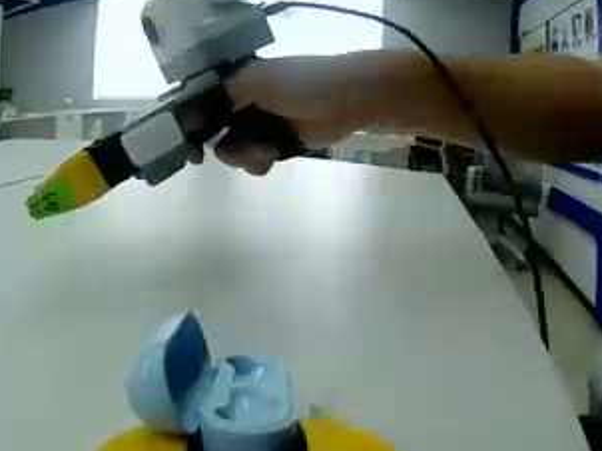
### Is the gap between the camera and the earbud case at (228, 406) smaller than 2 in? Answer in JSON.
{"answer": false}

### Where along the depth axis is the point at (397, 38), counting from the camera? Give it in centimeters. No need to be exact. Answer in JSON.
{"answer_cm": 436}

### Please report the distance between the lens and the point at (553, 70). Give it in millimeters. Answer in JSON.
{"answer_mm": 271}

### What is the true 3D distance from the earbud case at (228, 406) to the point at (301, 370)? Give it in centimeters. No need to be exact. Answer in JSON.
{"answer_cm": 8}

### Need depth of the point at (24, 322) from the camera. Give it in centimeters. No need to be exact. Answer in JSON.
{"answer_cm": 17}

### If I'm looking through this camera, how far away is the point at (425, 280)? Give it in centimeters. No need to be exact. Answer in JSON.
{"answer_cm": 28}

